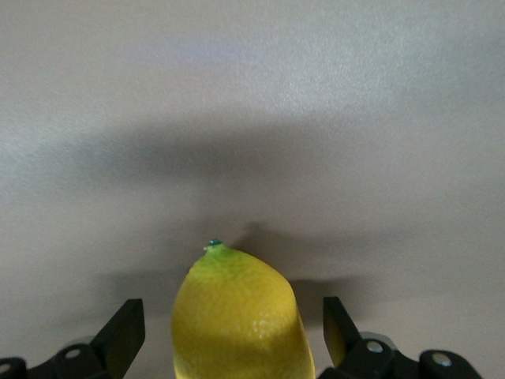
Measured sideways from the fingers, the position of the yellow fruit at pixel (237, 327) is 4 mm right.
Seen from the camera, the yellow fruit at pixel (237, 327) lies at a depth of 116 mm.
